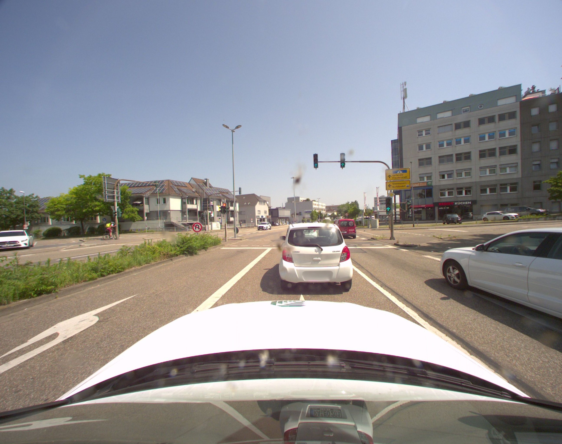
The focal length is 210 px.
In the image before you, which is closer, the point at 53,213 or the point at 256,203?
the point at 53,213

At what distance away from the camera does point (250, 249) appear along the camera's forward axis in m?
12.2

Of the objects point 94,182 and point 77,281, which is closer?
point 77,281

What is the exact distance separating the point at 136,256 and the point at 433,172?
164ft

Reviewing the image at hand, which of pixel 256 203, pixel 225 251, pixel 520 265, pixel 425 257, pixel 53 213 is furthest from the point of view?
pixel 256 203

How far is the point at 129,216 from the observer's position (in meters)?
39.5

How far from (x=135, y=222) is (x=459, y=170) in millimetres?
65496

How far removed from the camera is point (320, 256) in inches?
175

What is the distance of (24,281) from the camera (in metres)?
4.33

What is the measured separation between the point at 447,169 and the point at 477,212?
9.39m

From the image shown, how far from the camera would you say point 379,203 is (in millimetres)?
36762

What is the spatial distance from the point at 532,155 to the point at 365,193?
26651 mm

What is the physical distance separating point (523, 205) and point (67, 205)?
78229mm

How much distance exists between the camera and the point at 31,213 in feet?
154

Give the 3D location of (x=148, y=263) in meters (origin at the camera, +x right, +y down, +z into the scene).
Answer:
(-4.88, 1.51, 7.51)

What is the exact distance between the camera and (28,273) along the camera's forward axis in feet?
15.8

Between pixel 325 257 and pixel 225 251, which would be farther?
pixel 225 251

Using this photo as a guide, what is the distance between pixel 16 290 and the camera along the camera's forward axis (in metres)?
4.00

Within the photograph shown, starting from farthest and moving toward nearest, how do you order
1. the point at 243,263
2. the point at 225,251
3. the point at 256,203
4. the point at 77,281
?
the point at 256,203
the point at 225,251
the point at 243,263
the point at 77,281

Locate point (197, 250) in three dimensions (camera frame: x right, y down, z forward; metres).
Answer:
(-4.58, 1.51, 10.96)

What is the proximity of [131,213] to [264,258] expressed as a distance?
4255 centimetres

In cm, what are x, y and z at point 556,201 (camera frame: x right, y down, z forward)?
(4409, -308, 3411)

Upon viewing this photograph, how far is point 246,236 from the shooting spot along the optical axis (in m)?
22.7
